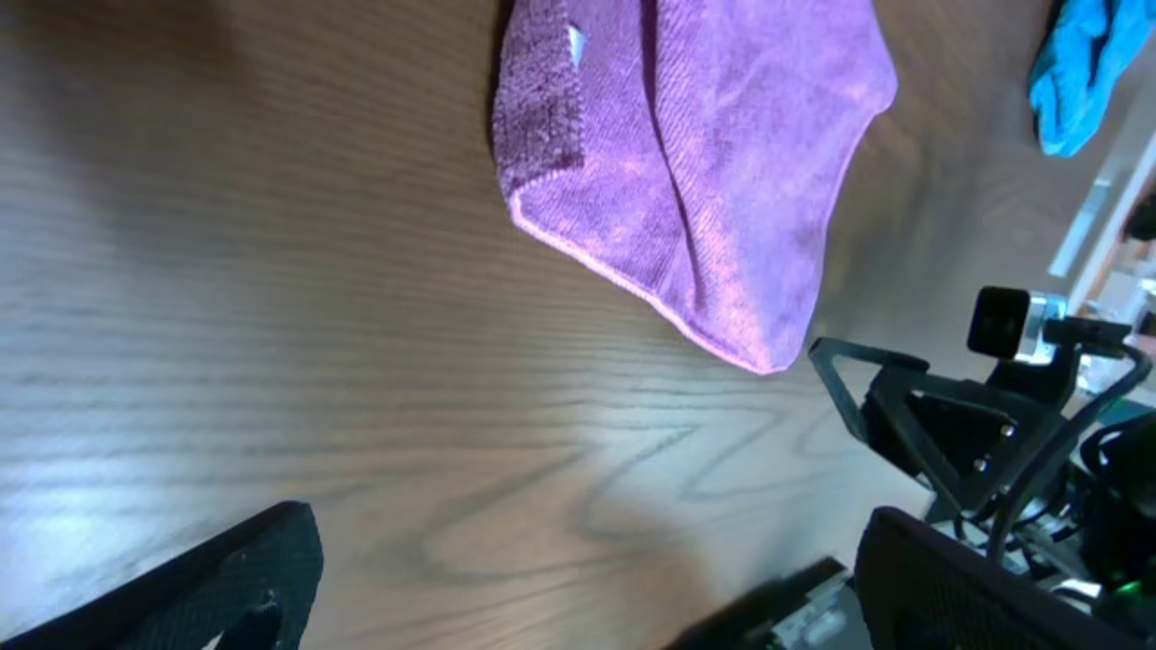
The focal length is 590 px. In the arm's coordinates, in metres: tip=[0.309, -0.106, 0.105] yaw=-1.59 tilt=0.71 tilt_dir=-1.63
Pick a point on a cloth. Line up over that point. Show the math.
Cloth: at (676, 141)
Where the gripper would land: (321, 297)
Offset right in the image ≈ 0.123 m
Offset up in the image ≈ 0.035 m
Image right, in the arm's axes = (cos(yaw), sin(yaw)) = (cos(-1.59), sin(-1.59)) = (-0.019, -1.000)
Image up, in the arm's axes = (-sin(yaw), cos(yaw)) = (1.000, -0.019)
Move = offset right * image right + offset up * image up = 0.123 * (-0.019, -1.000) + 0.035 * (1.000, -0.019) = (0.033, -0.124) m
Goal = tip + move = (0.309, -0.106) + (0.033, -0.124) = (0.342, -0.230) m
Distance to move = sqrt(0.033^2 + (-0.124)^2) = 0.128 m
Lined up to begin with (within 0.02 m)? 0.128 >= 0.02, so no
